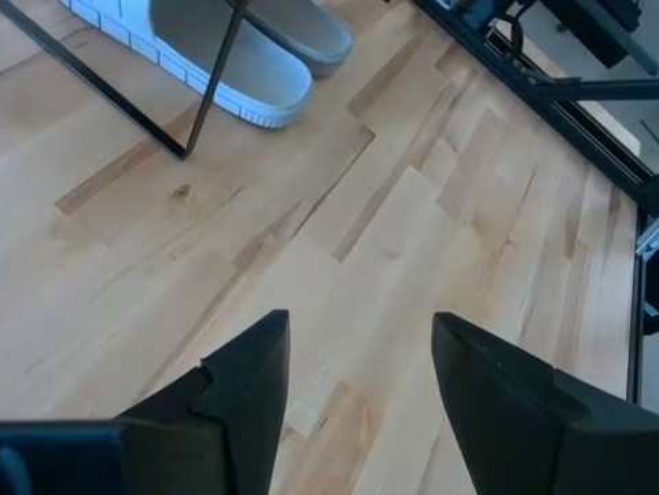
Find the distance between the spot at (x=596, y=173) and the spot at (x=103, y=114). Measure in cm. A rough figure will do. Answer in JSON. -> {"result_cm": 64}
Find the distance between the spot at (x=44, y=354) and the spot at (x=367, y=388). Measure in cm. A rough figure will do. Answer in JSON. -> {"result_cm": 21}
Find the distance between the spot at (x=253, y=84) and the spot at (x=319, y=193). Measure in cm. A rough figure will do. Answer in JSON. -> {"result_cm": 10}
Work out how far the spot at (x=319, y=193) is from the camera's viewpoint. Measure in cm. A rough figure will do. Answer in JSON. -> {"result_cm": 38}
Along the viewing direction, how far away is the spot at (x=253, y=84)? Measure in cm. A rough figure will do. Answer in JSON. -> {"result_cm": 37}
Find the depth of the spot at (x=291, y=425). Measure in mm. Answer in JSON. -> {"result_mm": 283}
